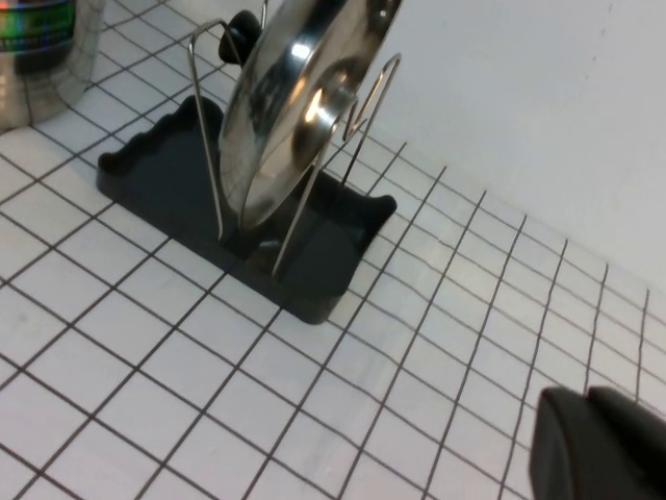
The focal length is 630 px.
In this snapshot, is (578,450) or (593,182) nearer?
(578,450)

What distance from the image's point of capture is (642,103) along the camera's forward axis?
0.552m

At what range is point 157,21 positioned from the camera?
63.5cm

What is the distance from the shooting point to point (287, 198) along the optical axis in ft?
1.772

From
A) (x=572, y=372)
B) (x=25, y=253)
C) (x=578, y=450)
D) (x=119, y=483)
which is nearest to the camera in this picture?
(x=578, y=450)

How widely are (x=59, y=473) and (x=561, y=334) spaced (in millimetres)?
415

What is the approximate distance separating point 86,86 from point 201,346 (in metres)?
0.257

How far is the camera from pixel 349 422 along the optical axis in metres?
0.421

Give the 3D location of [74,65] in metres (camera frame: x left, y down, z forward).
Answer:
(0.192, -0.149, 0.477)

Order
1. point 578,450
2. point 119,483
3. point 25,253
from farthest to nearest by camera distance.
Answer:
1. point 25,253
2. point 119,483
3. point 578,450

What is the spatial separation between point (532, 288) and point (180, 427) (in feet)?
1.162

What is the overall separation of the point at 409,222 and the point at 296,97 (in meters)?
0.261

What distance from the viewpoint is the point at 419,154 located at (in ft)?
2.151

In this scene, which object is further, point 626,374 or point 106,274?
point 626,374

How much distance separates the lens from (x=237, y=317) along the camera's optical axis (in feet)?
1.450

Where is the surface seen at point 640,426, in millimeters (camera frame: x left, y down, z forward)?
(-48, 25, 98)

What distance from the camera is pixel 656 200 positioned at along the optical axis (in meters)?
0.600

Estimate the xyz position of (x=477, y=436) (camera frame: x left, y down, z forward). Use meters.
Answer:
(-0.104, 0.124, 0.454)

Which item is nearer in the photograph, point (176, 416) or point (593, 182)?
point (176, 416)

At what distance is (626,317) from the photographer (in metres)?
0.610

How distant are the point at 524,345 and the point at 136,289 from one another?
0.318 m

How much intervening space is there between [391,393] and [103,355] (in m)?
0.196

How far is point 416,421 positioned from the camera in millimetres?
443
